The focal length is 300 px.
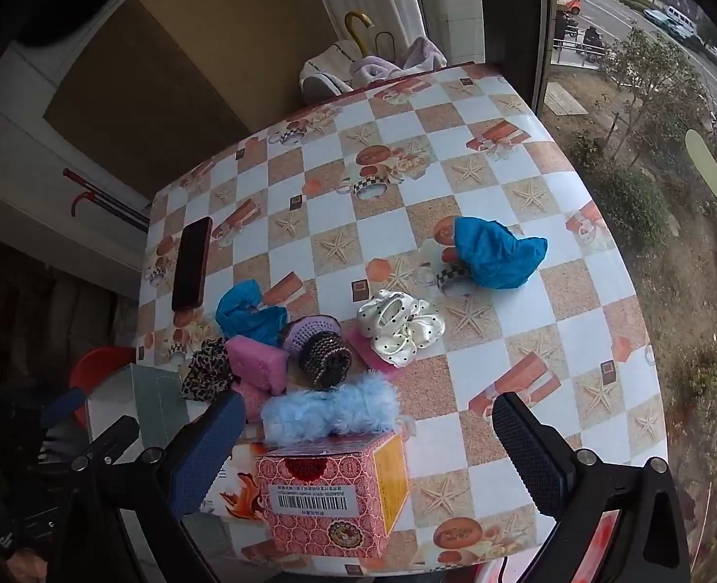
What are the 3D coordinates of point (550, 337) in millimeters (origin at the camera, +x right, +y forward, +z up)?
(208, 272, -47)

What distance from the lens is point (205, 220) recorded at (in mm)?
465

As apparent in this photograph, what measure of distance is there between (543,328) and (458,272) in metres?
0.118

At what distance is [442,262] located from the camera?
1.095 feet

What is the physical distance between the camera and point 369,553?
131 millimetres

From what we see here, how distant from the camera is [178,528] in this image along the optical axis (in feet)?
0.129

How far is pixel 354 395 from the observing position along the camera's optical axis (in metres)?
0.265

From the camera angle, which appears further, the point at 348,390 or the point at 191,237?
the point at 191,237

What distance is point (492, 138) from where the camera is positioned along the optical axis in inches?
14.44

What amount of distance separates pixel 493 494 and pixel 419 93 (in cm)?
59.5

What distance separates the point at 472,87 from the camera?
0.406 meters

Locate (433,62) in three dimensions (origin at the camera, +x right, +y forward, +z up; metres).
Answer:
(0.154, 0.483, 0.492)

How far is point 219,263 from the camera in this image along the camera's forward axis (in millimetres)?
435

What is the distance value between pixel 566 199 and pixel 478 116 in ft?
0.632

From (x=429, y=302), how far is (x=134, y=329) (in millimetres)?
1599

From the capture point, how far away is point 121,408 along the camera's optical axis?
0.406m

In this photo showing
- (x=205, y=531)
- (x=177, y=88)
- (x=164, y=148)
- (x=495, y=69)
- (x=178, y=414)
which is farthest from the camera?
(x=164, y=148)

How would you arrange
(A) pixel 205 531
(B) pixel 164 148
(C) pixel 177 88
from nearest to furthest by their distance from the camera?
(A) pixel 205 531
(C) pixel 177 88
(B) pixel 164 148

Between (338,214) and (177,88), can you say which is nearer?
(338,214)

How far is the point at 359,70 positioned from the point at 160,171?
725 millimetres

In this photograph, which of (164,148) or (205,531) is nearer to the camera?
(205,531)

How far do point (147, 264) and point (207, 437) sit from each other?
0.587 meters

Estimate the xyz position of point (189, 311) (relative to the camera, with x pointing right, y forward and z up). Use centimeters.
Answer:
(-27.5, 42.7, -2.9)
